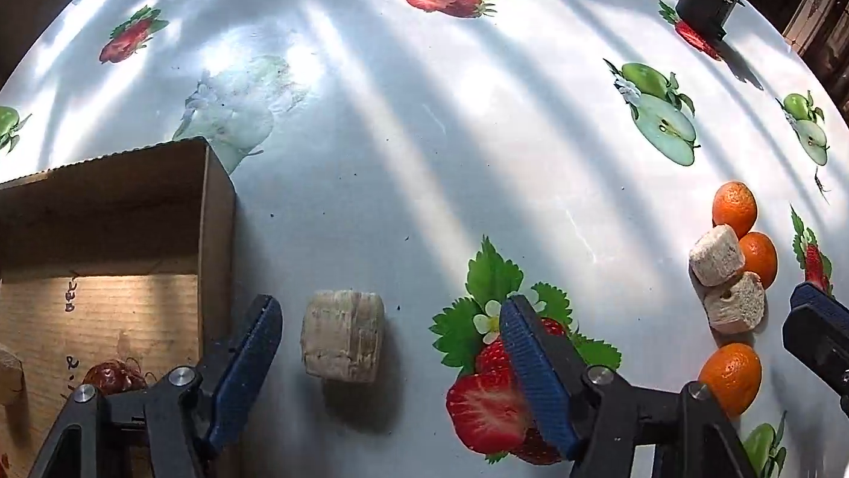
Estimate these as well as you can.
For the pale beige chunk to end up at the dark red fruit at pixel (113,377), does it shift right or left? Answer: Left
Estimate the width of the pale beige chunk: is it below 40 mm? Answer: Yes
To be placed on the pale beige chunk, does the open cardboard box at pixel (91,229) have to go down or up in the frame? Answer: Down
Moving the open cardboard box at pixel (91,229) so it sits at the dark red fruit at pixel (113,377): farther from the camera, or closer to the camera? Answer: Closer
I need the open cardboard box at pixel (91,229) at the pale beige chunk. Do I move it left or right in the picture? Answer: Right
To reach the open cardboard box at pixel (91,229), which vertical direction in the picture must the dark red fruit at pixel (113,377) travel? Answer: Up
